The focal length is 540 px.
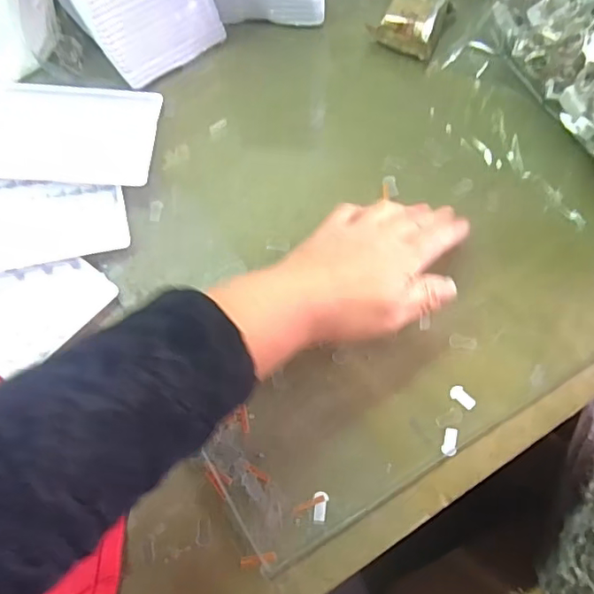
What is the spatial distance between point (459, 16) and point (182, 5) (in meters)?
0.233

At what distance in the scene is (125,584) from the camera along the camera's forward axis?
320 mm

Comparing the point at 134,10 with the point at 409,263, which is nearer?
the point at 409,263

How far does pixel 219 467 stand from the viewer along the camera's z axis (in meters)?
0.342

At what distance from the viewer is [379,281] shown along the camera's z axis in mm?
319

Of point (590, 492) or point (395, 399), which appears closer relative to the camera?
point (395, 399)

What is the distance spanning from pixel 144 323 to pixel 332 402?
15.1 centimetres

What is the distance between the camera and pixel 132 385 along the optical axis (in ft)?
0.756

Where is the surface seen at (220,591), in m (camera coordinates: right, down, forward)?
(-0.046, 0.180, 0.318)

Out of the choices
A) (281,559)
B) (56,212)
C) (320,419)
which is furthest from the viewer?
(56,212)

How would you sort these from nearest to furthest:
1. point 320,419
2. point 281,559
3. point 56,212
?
1. point 281,559
2. point 320,419
3. point 56,212

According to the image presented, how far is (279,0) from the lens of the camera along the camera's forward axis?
46.5 centimetres

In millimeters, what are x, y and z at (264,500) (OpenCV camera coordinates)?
(-20, 130, 334)

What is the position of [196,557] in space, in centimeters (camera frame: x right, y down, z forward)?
(-6.2, 16.2, 32.6)

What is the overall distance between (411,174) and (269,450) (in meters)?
0.232

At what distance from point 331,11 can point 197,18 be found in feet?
0.392

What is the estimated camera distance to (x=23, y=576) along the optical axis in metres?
0.191

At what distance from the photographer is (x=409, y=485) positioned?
1.106ft

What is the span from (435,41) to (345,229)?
21.4 cm

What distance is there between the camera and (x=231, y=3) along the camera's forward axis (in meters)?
0.473

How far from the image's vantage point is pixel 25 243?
40.3cm

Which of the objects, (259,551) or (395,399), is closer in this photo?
(259,551)

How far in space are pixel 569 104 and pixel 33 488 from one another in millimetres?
414
